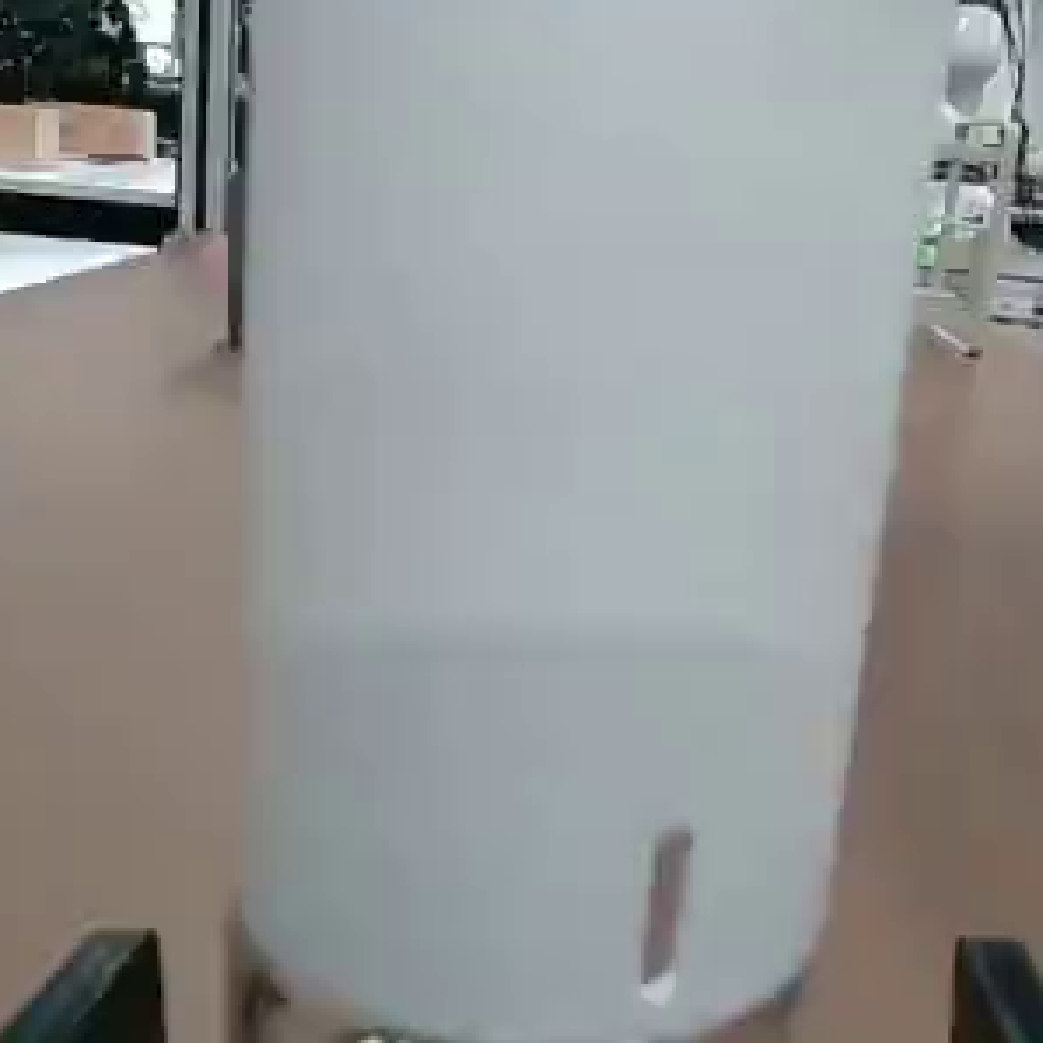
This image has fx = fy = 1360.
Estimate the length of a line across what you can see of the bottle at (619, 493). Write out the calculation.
True span ≈ 5.9 cm
Edge pixels: (248, 486), (882, 499)
Apparent span = √((882 - 248)² + (499 - 486)²) = 634 px
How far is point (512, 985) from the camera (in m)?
0.12
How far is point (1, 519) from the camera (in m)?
0.46
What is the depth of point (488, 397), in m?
0.11
